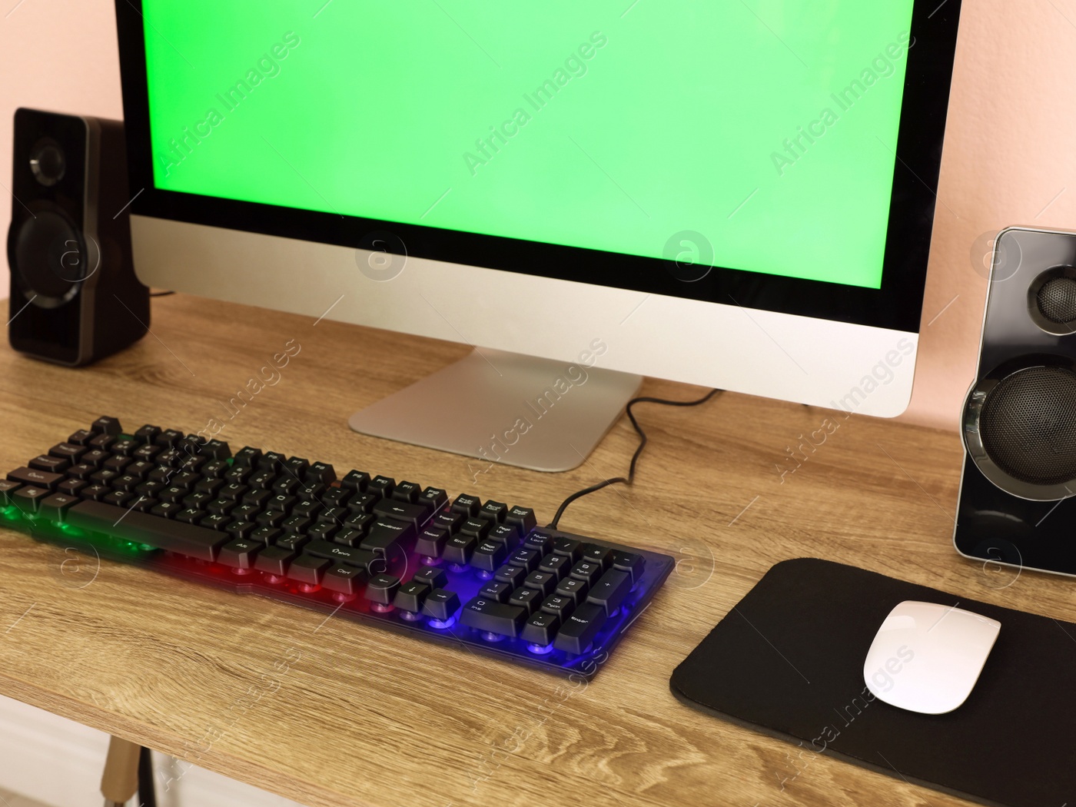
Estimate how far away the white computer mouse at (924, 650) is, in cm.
56.1
